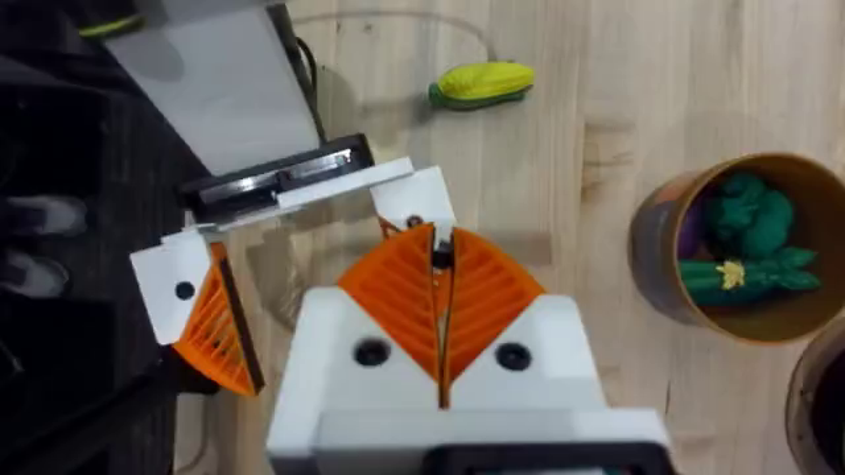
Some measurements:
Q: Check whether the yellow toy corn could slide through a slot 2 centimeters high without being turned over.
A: No
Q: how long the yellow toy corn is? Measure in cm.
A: 9.3 centimeters, roughly.
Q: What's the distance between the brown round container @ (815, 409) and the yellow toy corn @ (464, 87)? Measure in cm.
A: About 43.1 centimeters apart.
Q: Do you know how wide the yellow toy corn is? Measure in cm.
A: The yellow toy corn: about 3.6 centimeters.
